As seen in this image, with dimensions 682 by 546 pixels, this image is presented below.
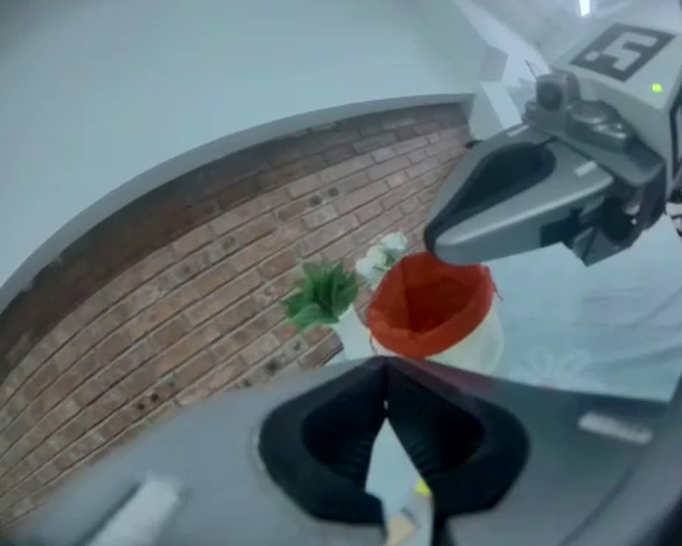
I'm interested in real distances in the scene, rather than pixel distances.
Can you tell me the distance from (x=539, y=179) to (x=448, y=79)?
1.284 m

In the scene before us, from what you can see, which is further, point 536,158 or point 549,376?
point 549,376

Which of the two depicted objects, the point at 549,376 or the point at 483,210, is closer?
the point at 483,210

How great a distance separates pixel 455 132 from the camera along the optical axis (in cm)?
100.3

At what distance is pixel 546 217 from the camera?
0.240 feet

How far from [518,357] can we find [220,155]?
854 millimetres

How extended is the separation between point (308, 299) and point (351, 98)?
0.652 m

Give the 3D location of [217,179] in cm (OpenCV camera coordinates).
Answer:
(-36.6, -26.1, 57.7)

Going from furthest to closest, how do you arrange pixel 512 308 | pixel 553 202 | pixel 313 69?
pixel 313 69 → pixel 512 308 → pixel 553 202

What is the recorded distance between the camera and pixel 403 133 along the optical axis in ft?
2.769

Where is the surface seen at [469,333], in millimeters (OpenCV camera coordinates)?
(150, 75, 234)

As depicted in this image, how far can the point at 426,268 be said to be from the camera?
37.4 cm

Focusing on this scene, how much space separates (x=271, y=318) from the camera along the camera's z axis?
649 millimetres

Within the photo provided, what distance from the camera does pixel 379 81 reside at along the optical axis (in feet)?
2.087

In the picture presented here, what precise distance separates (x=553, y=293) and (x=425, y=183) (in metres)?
0.712

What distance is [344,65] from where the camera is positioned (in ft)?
1.906

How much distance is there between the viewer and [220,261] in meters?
0.591

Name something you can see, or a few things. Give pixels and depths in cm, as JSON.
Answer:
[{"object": "red container", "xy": [429, 302], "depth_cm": 38.5}]
